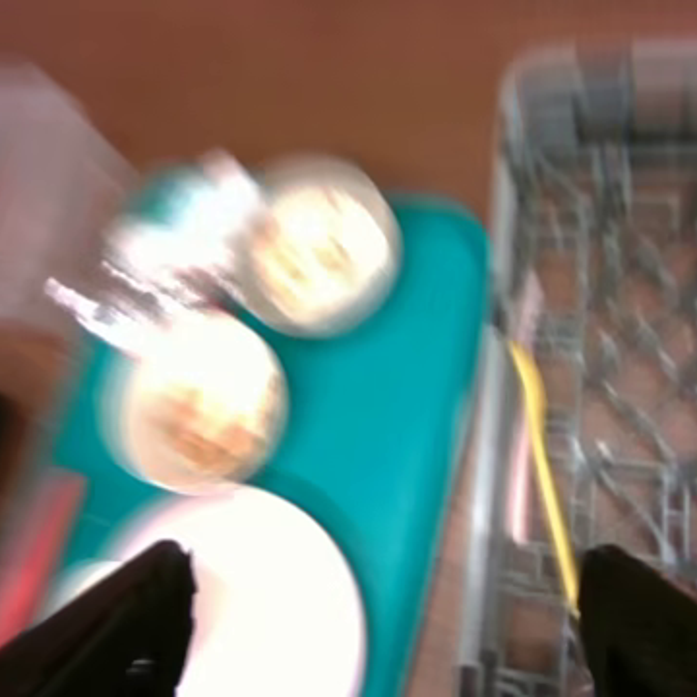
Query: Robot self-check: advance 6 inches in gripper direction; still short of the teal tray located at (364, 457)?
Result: Yes
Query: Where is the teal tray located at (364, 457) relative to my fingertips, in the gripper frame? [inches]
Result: left: 0.6, down: 6.8, forward: 11.0
